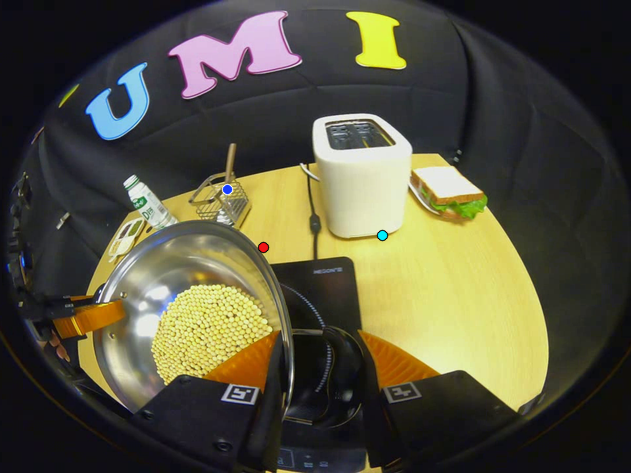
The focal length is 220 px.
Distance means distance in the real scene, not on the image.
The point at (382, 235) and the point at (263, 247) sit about 21 centimetres from each other.
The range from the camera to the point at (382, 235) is 34 centimetres.
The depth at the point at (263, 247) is 37 centimetres.
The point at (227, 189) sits 40 centimetres from the camera.
